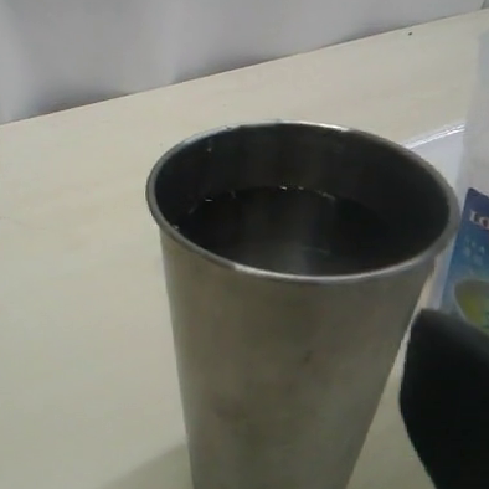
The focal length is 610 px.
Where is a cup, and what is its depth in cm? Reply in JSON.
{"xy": [300, 315], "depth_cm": 15.2}
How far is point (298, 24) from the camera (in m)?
0.674
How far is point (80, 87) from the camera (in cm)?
58.3
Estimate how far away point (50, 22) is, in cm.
53.9
